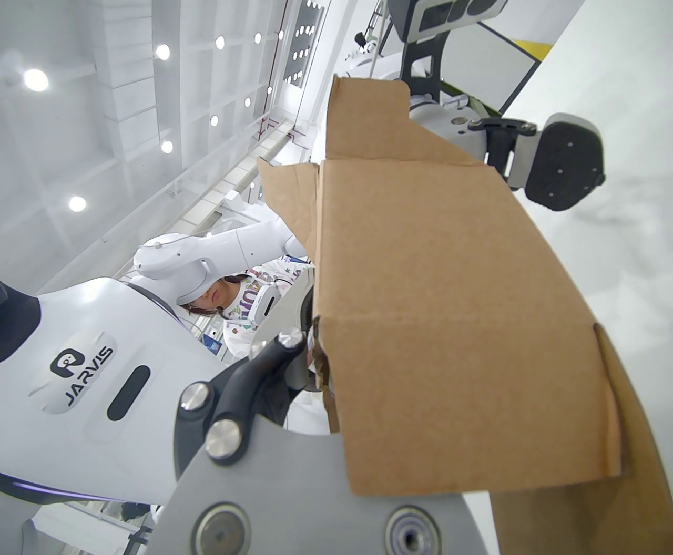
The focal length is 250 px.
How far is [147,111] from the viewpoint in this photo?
4.023 metres

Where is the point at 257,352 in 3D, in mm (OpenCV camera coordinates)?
(-23, 29, 81)

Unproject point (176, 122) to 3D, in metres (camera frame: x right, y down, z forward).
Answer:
(-2.784, -2.566, 4.437)

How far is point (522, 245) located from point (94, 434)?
0.438 metres

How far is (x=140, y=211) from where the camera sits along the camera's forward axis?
174.03 inches

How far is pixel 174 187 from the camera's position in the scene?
5.099 meters

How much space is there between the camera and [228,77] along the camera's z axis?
505.8 cm

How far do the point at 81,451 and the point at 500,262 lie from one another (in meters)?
0.438

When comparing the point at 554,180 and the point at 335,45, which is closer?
the point at 554,180

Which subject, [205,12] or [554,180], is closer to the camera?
[554,180]

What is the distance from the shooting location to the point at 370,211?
88 millimetres

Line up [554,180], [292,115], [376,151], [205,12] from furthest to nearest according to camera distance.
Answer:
[292,115]
[205,12]
[554,180]
[376,151]

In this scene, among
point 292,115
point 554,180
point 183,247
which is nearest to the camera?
point 554,180

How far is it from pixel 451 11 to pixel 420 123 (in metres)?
0.070

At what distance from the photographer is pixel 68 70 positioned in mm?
2864

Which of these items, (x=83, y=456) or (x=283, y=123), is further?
(x=283, y=123)

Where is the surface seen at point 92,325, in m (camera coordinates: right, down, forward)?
(-0.313, 0.083, 0.312)

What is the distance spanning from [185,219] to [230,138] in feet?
7.444

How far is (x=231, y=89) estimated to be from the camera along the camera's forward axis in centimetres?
529.6

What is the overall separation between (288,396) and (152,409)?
14.10 inches

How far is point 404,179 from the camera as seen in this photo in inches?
3.93

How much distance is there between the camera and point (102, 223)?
3996 mm

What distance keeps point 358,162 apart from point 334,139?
0.014 m
